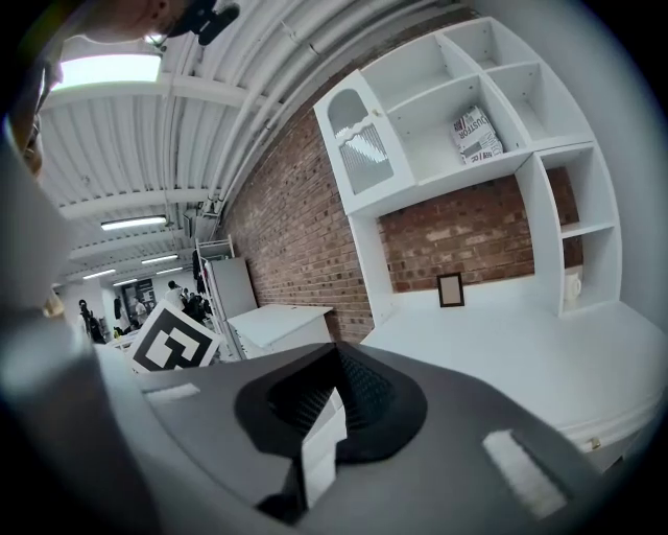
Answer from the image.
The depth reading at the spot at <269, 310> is 156 cm.
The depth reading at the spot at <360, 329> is 108 cm.
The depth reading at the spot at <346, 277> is 109 cm.
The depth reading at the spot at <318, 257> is 122 cm.
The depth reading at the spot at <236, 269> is 203 cm.
